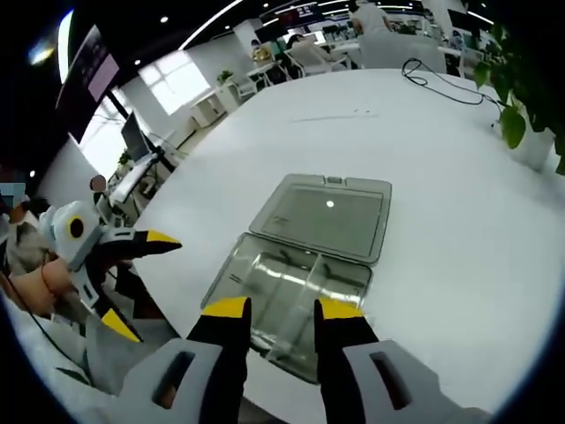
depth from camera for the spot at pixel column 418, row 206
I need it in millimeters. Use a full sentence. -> Seen from the camera, the spot at pixel column 418, row 206 lies at a depth of 206 millimeters.
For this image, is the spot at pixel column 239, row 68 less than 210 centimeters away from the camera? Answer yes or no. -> No.
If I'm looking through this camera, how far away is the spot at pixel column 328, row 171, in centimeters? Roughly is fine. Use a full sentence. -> The distance between the lens and the spot at pixel column 328, row 171 is 31 centimeters.
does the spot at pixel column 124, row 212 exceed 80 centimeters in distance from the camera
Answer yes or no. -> Yes.
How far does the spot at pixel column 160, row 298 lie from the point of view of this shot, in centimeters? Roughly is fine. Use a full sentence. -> The range from the camera to the spot at pixel column 160, row 298 is 29 centimeters.
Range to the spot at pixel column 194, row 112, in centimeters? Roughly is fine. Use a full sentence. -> The distance from the camera to the spot at pixel column 194, row 112 is 398 centimeters.
